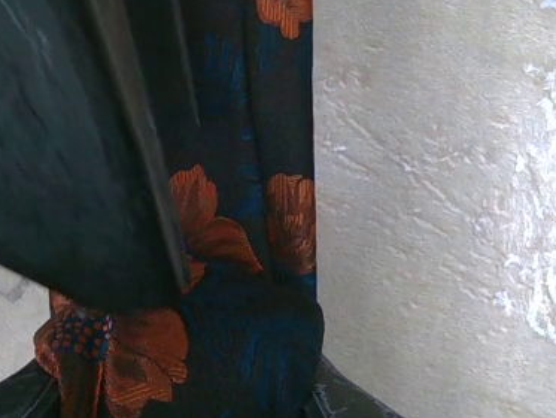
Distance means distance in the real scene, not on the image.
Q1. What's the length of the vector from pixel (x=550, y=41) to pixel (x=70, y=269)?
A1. 12.7 centimeters

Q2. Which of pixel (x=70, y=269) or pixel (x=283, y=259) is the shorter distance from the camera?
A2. pixel (x=70, y=269)

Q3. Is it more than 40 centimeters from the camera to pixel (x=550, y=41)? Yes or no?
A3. no

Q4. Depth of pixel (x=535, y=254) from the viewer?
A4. 15.4 centimeters

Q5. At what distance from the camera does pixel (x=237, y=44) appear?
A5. 14.7 centimeters

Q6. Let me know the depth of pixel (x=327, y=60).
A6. 15.9 centimeters

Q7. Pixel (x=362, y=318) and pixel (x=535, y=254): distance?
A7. 4.2 centimeters

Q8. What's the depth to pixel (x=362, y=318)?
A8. 15.5 centimeters

